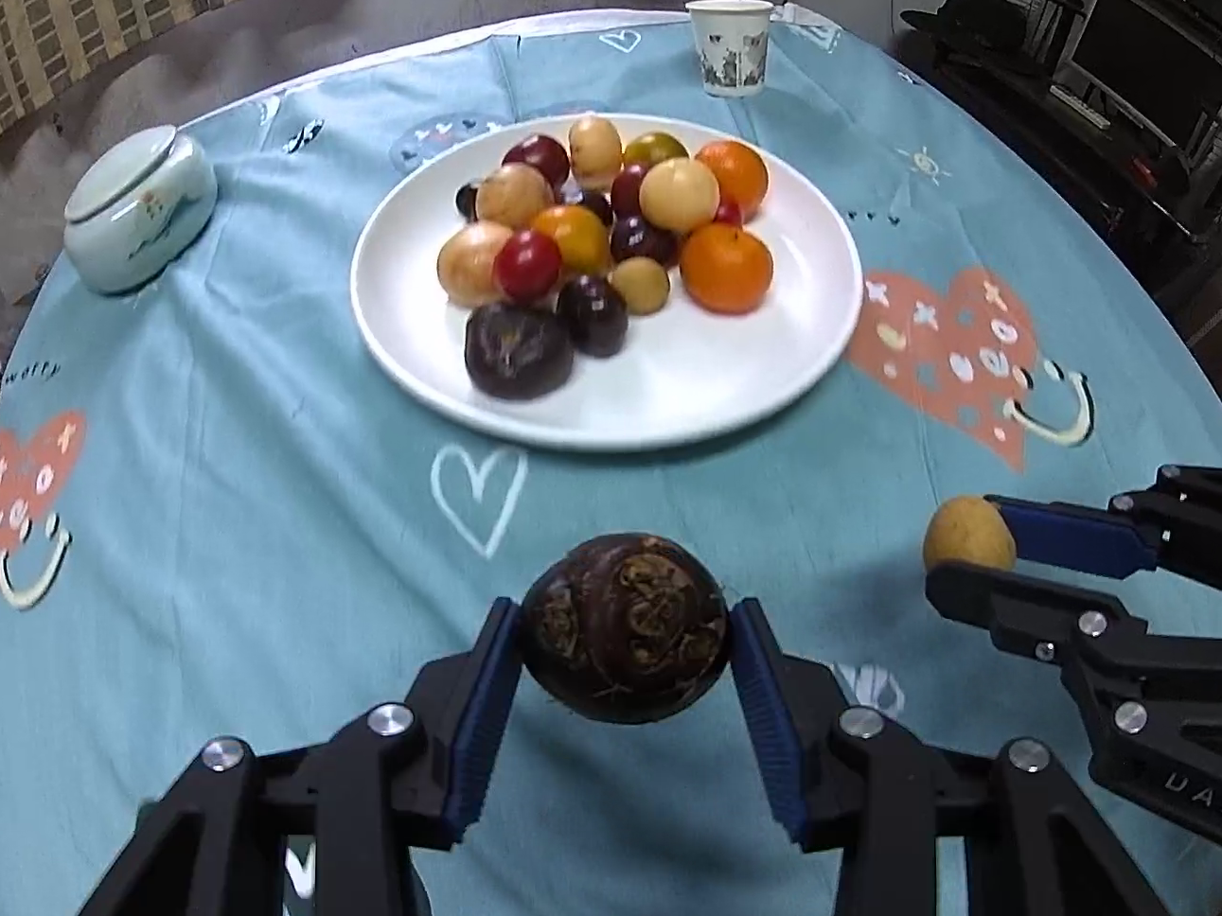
With a gradient filter shading the lower part of the frame, which of the dark fruit seen at [626, 624] or the paper cup receives heavier shading? the dark fruit
Suppose someone insists the paper cup is not closer to the camera than the dark fruit seen at [626, 624]. Are they wrong or right? right
